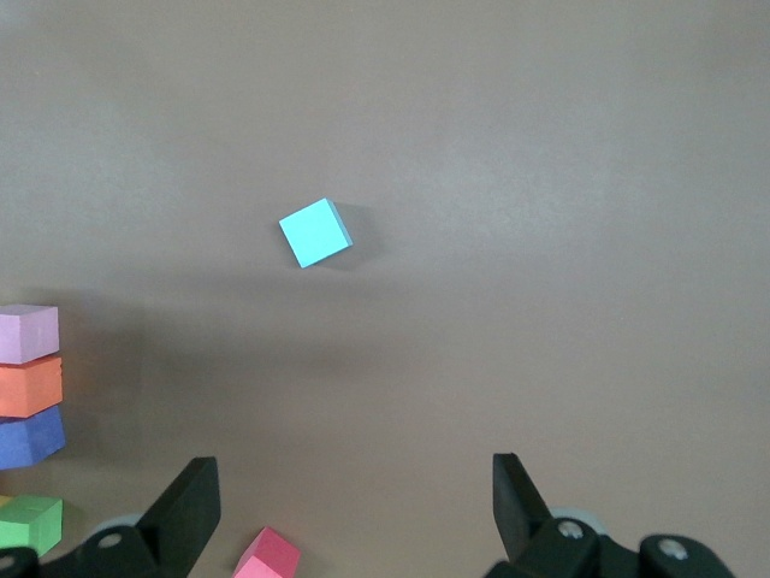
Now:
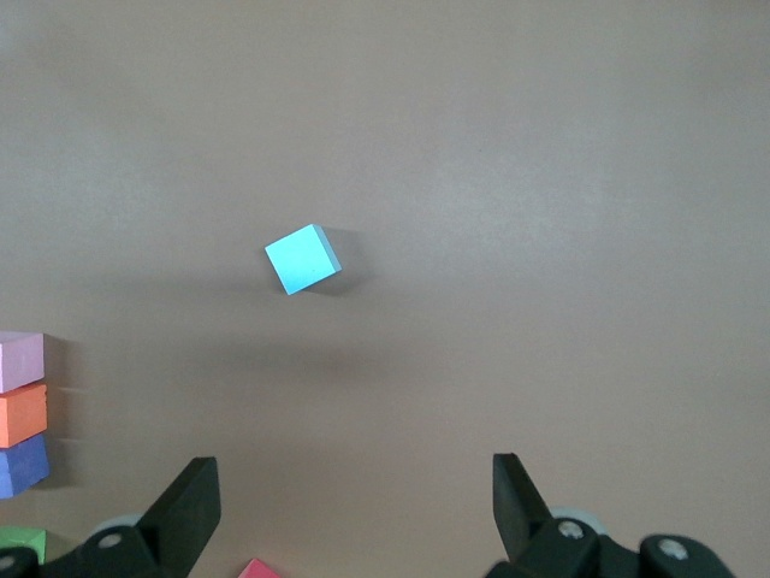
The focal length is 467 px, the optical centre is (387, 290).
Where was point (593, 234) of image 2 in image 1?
[600, 210]
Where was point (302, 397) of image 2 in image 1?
[313, 371]
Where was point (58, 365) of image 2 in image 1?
[72, 338]
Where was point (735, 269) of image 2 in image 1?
[738, 245]
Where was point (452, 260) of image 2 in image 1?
[462, 236]
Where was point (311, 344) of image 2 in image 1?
[322, 318]
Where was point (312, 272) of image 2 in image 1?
[324, 246]
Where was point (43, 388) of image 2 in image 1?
[59, 361]
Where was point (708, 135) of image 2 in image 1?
[714, 113]
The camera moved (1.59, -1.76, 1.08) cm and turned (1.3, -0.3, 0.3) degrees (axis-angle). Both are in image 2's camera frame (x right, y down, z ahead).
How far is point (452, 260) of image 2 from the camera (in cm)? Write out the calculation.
In image 1: (462, 236)
Lens distortion: small
With the camera's turn undone = (462, 236) rotated by (-1.3, 0.3, -0.3) degrees = (464, 246)
Disparity in y = 246 - 260 = -14 px
Pixels from centre = 246 - 290 = -44 px
Depth = (focal length * move down - pixels from centre * move ahead) / disparity = (467 * (-1.76) - (-44) * 1.08) / (-14) = (-821.92 - (-47.52)) / (-14) = -774.4 / (-14) = 55.3 cm
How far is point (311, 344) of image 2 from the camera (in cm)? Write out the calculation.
In image 1: (322, 318)
Lens distortion: small
With the camera's turn undone = (322, 318) rotated by (-1.3, 0.3, -0.3) degrees = (325, 329)
Disparity in y = 329 - 344 = -15 px
Pixels from centre = 329 - 290 = 39 px
Depth = (focal length * move down - pixels from centre * move ahead) / disparity = (467 * (-1.76) - 39 * 1.08) / (-15) = (-821.92 - 42.12) / (-15) = -864.04 / (-15) = 57.6 cm
